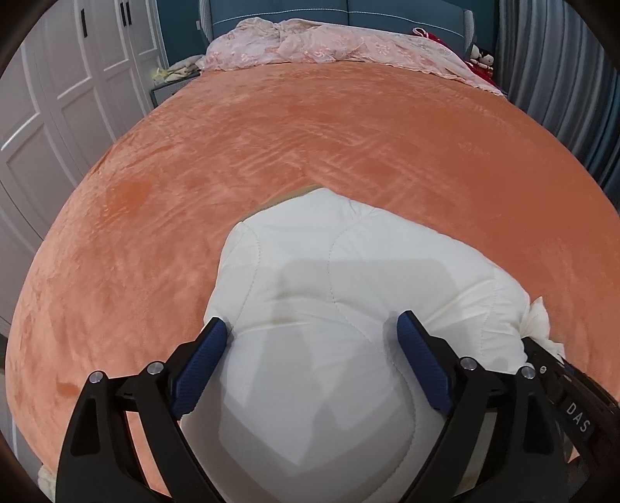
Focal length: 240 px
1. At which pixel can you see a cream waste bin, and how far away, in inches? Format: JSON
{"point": null, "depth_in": null}
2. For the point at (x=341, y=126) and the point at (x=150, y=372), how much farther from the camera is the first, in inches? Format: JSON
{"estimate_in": 12.1}
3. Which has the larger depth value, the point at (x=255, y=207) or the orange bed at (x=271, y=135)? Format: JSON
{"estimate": "orange bed at (x=271, y=135)"}
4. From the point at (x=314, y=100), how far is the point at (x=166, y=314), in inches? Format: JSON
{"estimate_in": 20.0}
